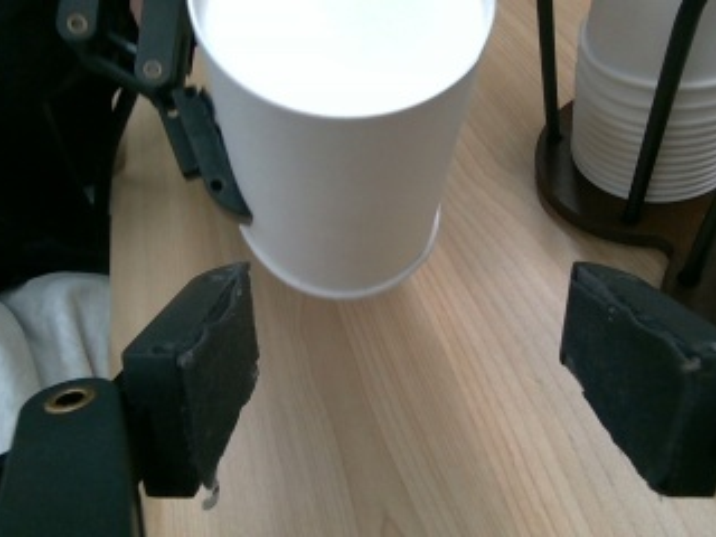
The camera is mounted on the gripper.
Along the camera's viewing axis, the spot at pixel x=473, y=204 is 26.8 cm out.
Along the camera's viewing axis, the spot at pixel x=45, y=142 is 30.9 cm out.
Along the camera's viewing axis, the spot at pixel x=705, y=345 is 6.4 cm out.
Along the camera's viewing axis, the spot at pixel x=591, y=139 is 22.0 cm out.
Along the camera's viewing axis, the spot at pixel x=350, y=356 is 23.8 cm out.
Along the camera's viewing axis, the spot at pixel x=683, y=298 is 19.5 cm out.
